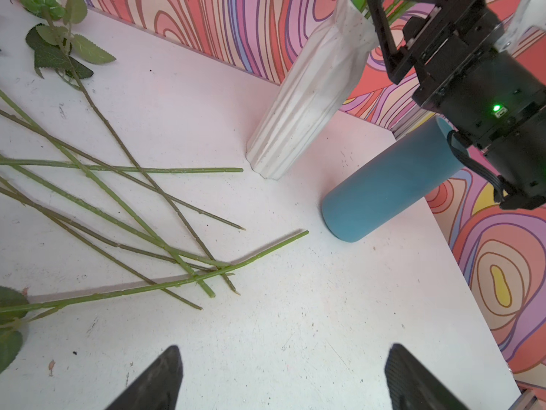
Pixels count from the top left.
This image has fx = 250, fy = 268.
Query: the blue cylindrical pot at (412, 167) less than 200 millimeters from the end effector fingertips
Result: No
